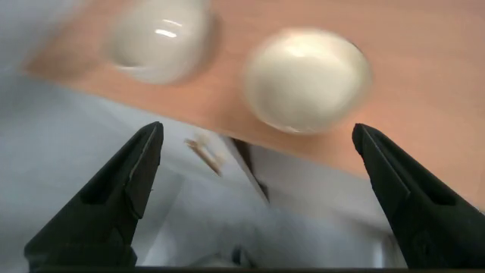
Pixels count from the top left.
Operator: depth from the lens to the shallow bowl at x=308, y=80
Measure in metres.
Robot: 0.309 metres.
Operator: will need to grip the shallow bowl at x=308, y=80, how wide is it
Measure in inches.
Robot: 5.4 inches.
